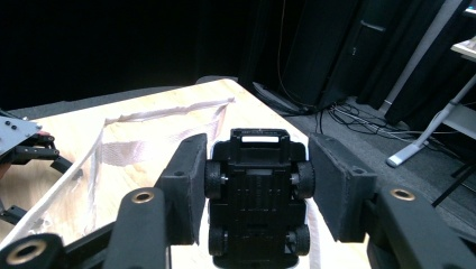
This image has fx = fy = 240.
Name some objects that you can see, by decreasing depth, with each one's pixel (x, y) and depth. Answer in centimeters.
- black curtain: [405, 34]; 168.1 cm
- black curtain: [441, 73]; 156.7 cm
- white table: [455, 114]; 145.6 cm
- black curtain: [52, 50]; 101.3 cm

